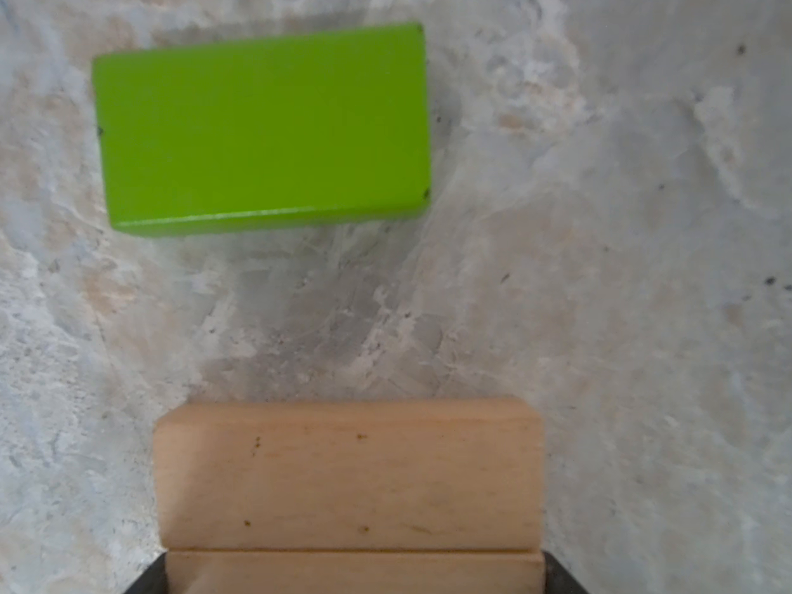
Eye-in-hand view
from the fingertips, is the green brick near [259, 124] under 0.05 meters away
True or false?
false

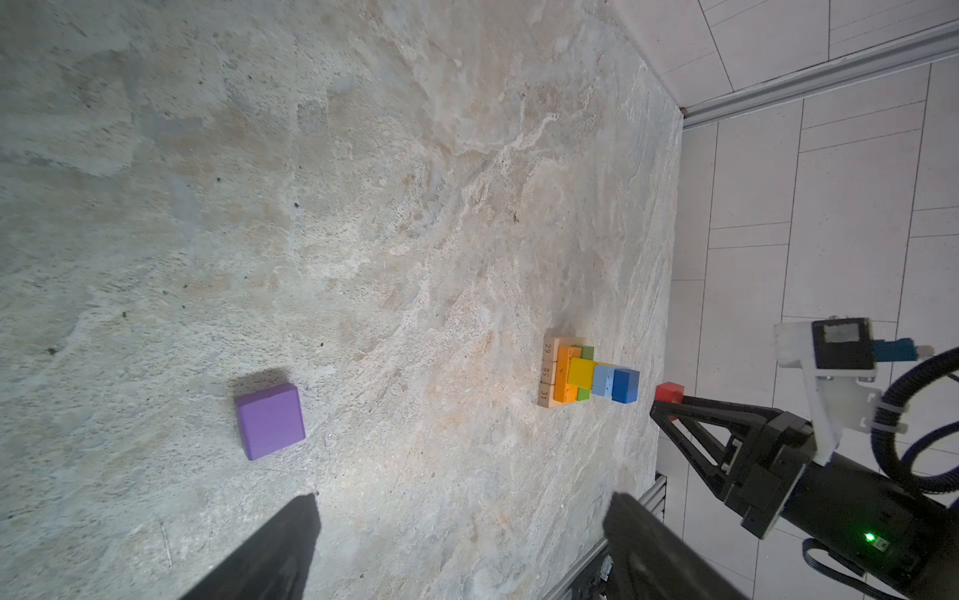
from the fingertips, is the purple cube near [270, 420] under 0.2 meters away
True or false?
true

